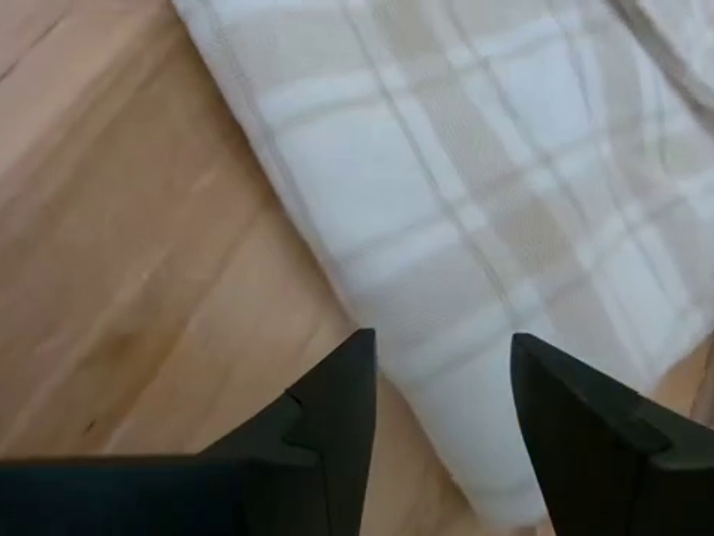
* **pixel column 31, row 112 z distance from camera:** 11.8 cm.
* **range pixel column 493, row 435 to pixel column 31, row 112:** 14.4 cm.
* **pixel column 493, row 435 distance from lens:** 13.6 cm.
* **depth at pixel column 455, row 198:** 14.6 cm.
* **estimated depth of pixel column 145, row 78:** 12.9 cm.
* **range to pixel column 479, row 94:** 15.8 cm.
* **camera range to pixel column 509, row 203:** 15.2 cm.
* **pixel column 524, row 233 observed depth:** 15.1 cm.
